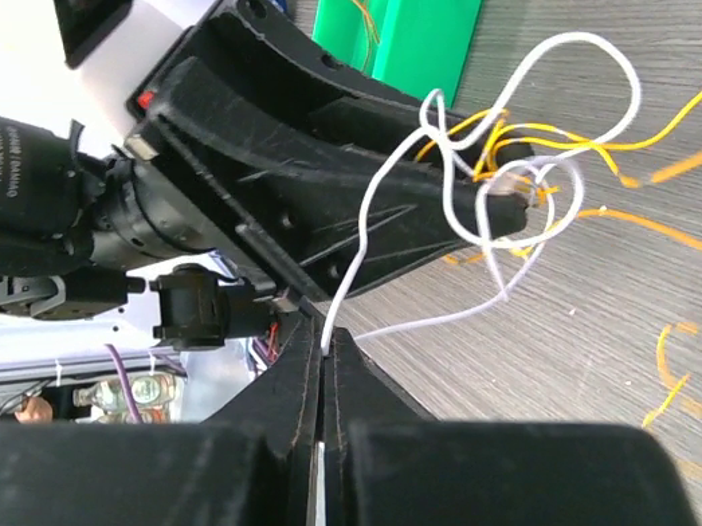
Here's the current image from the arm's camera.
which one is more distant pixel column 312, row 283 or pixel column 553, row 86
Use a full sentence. Comparing how far pixel column 312, row 283 and pixel column 553, row 86 are from the camera, the farther is pixel column 553, row 86.
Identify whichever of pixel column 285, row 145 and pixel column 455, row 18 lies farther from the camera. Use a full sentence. In this photo, of pixel column 285, row 145 and pixel column 455, row 18, the more distant one is pixel column 455, row 18.
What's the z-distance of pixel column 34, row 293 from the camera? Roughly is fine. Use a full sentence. From the viewpoint of this photo, pixel column 34, row 293 is 26 cm away.
